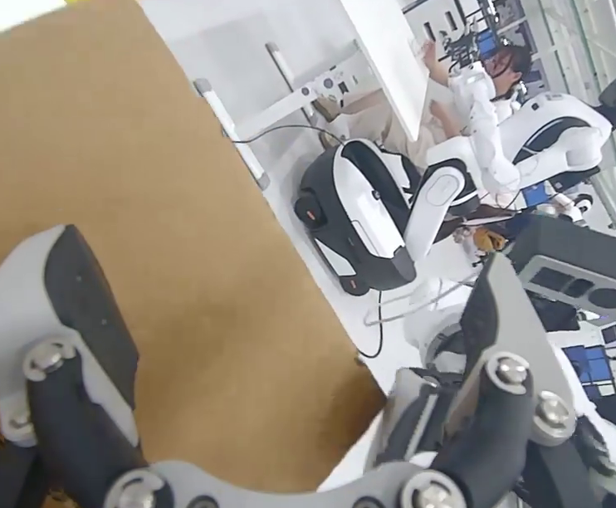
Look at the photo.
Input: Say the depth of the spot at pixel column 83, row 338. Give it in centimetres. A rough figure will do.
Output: 8 cm.
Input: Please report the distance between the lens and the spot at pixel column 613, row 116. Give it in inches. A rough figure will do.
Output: 57 in.
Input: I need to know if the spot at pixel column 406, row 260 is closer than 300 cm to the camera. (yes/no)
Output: Yes.
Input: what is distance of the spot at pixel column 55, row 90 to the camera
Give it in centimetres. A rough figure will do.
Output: 12 cm.
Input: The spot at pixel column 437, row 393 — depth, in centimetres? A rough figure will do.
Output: 19 cm.
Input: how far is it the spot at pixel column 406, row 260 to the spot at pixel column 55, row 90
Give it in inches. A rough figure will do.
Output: 72 in.
